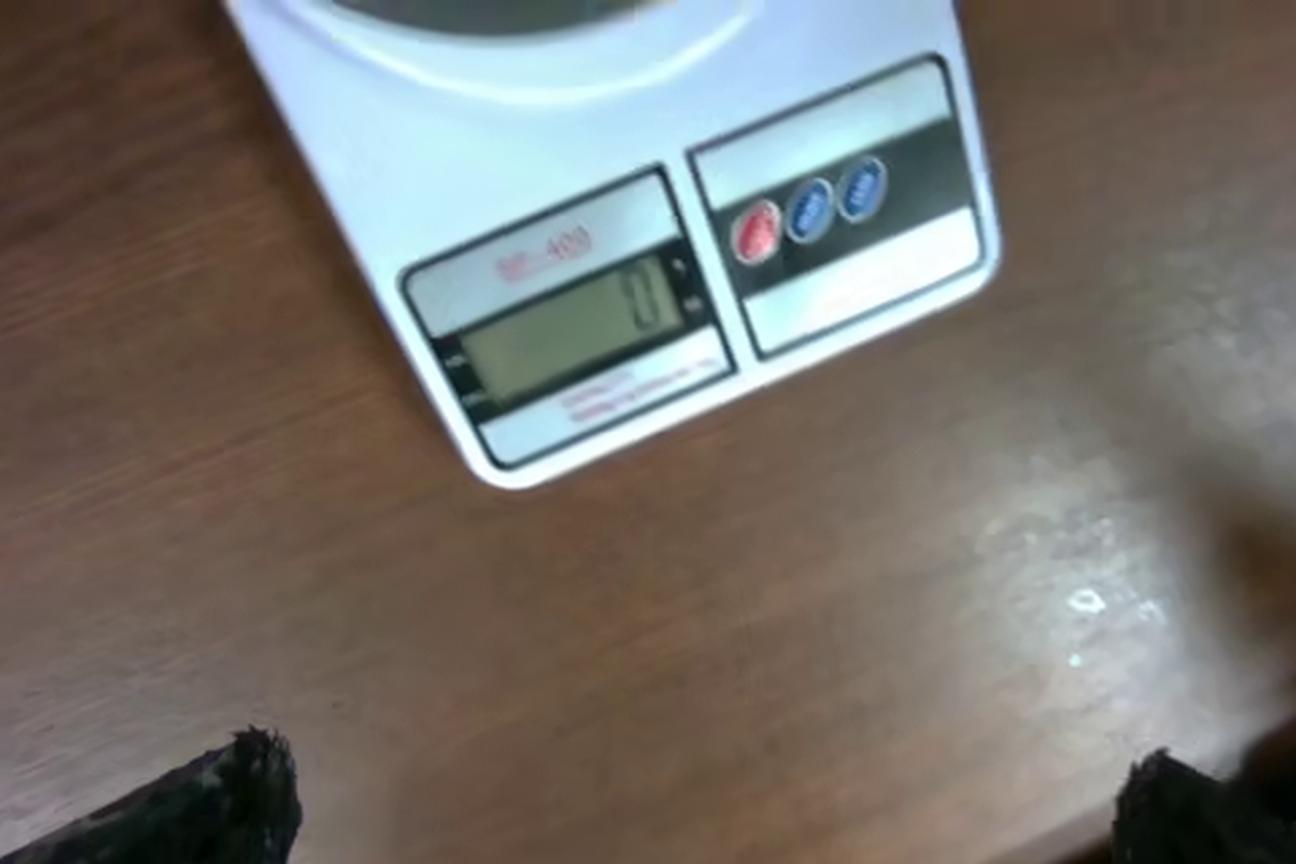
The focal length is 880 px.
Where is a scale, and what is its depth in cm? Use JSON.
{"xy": [657, 190], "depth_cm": 20.8}
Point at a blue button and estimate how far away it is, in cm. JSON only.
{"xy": [868, 174], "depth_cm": 21.8}
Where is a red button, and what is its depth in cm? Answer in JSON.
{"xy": [760, 220], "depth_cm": 21.6}
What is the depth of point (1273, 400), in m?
0.28
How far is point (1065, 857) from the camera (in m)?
0.32
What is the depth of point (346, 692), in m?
0.25
